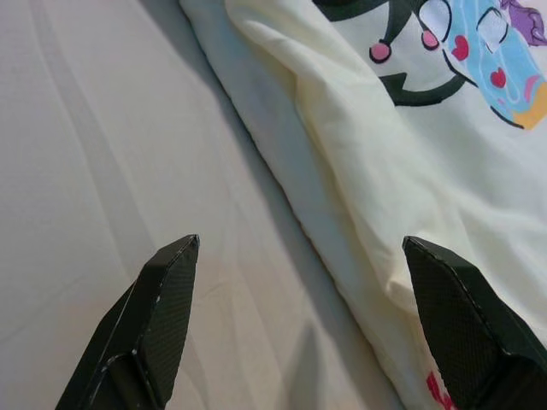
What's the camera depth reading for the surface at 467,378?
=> I'd estimate 7.4 cm.
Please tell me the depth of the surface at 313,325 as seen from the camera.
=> I'd say 14.4 cm.
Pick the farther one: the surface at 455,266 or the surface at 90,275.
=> I think the surface at 90,275.
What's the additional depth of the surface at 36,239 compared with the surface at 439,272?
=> The gap is 2.7 cm.
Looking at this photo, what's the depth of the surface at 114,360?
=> I'd say 6.3 cm.
